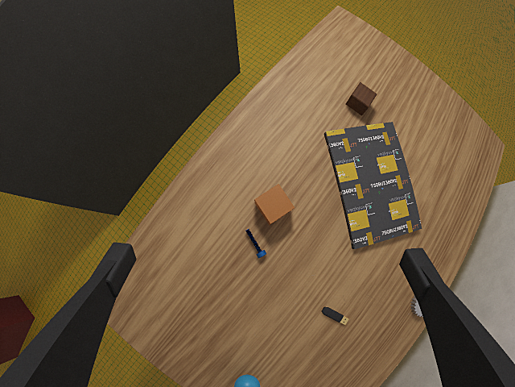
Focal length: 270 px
> How far are the pincers' tips from the bolt? Use metres. Answer in JSON.
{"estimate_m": 0.318}
> Which is nearer the gripper: the block at (273, 204), or the ball? Answer in JSON.
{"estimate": "block"}
> What is the depth value of the USB stick? Use metres. Answer in JSON.
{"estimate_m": 0.394}
> Approach-axis distance from fingertips to the book, please. Use metres. Answer in JSON.
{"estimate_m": 0.313}
> How far does the TCP still need to travel forward to reach the level of the cube at (361, 98)? Use metres. Answer in JSON.
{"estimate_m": 0.381}
> In this wrist-cam shot, is the book right of the fingers? Answer in JSON.
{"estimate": true}
> how much up/down does the arm need to go, in the tool frame, to face the cube at (361, 98) straight on
Use metres. Answer in JSON. Count down as positive.
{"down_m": -0.009}
